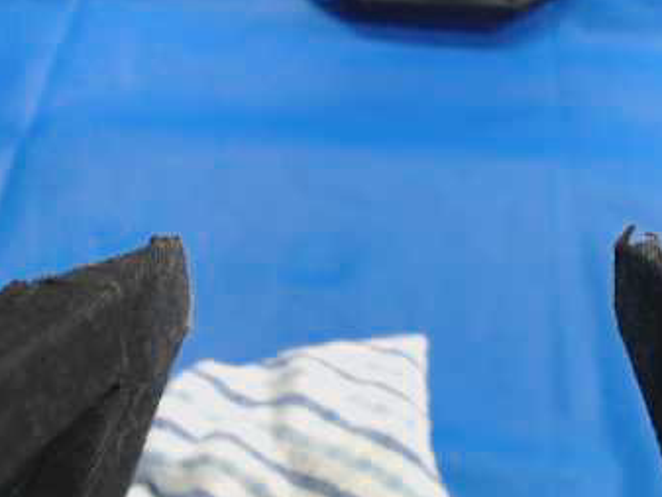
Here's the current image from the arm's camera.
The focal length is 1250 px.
As far as I can tell, point (338,79) is 661mm from the camera.
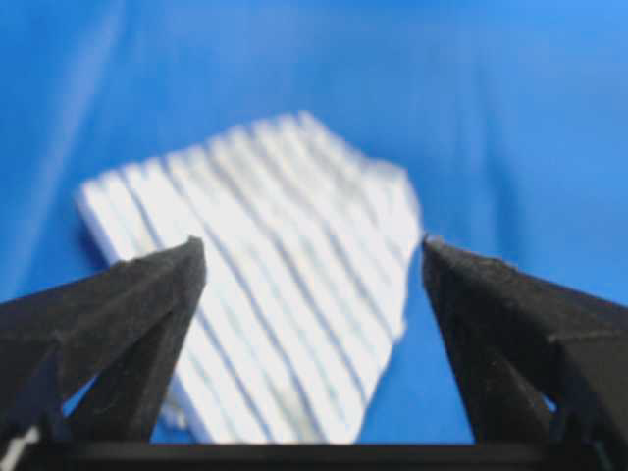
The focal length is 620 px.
As far as I can tell, point (146,378) is 132mm from the camera.
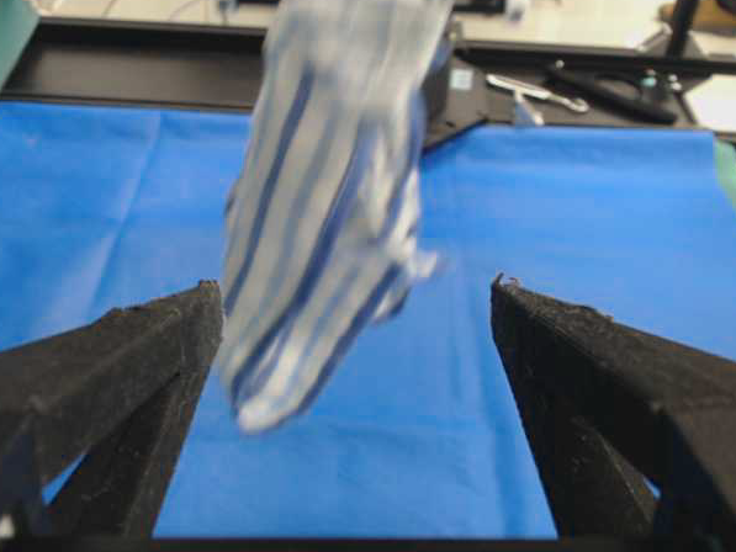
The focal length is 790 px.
As far as I can tell, point (673,439) is 90mm from the camera.
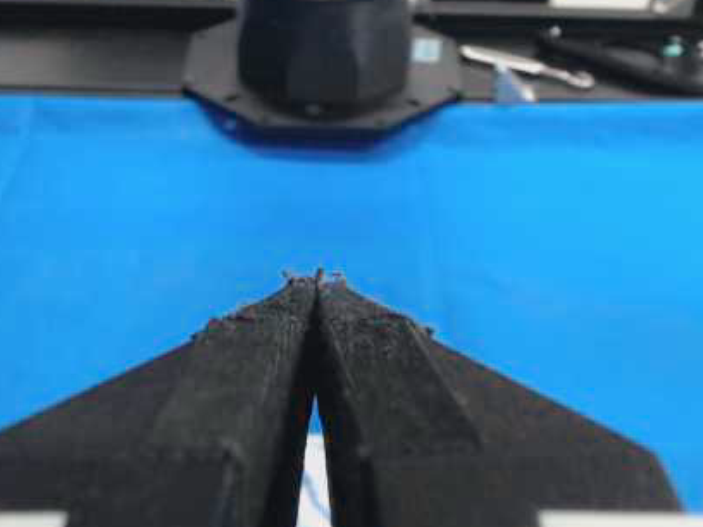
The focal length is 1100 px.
As far as I can tell, point (628,407) is 128mm from the camera.
